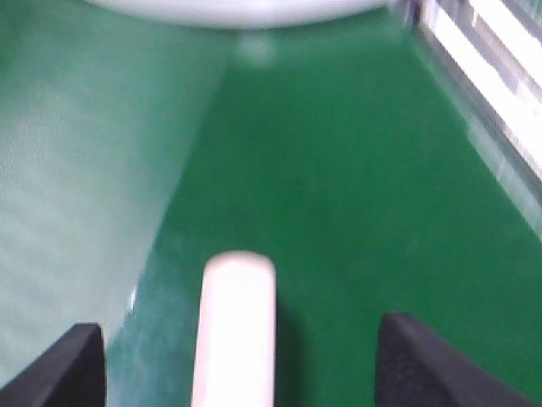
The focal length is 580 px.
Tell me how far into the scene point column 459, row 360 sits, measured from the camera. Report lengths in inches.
3.8 inches
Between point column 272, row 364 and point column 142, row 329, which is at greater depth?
point column 142, row 329
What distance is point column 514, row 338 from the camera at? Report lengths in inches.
14.1 inches
